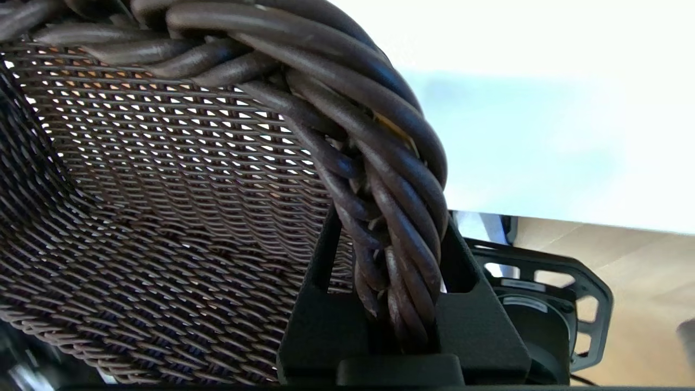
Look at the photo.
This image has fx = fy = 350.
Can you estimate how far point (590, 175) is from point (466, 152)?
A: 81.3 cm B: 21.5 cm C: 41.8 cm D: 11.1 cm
D

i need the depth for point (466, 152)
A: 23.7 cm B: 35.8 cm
B

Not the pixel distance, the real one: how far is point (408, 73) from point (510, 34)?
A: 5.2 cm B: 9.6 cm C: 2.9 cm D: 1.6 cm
B

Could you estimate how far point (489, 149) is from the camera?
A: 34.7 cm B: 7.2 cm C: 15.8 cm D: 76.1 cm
A

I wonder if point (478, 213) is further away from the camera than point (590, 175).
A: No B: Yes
B

